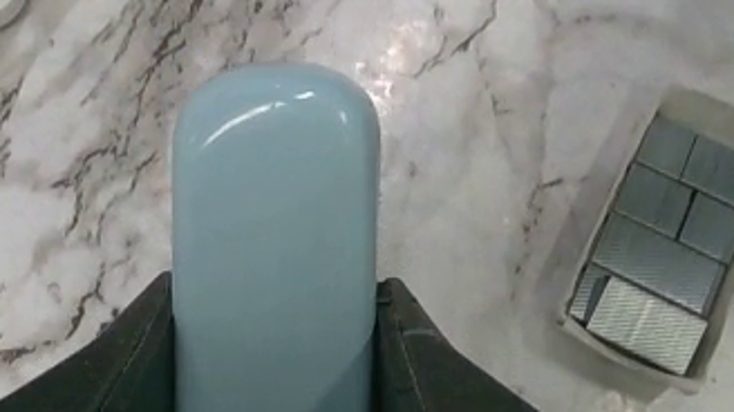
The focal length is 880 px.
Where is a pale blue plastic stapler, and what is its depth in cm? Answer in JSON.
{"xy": [276, 169], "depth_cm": 11.3}
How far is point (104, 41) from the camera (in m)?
0.204
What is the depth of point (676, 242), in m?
0.186
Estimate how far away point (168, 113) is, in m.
0.199
